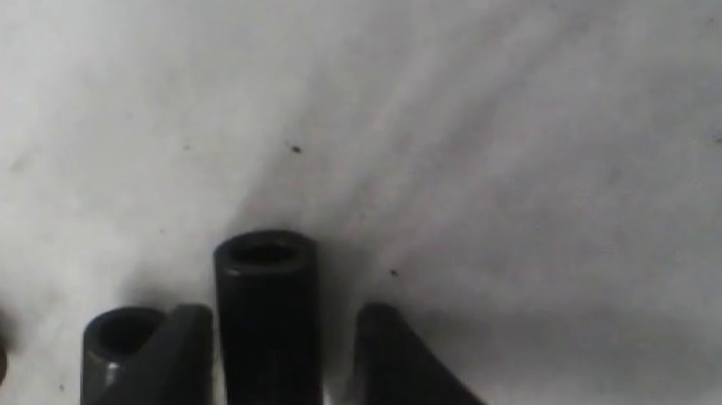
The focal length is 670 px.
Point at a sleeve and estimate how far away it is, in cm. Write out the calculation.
Position in the image: (269, 341)
Opposite edges: (220, 342), (321, 337)
Size in pixels = sqrt((321 - 220)^2 + (342 - 337)^2) = 101 px
True size: about 1.8 cm
Depth = focal length * true size / size in pixels = 670 * 1.8 / 101 = 11.9 cm
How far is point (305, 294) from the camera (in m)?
0.114
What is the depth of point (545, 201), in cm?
10.7
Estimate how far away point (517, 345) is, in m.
0.116
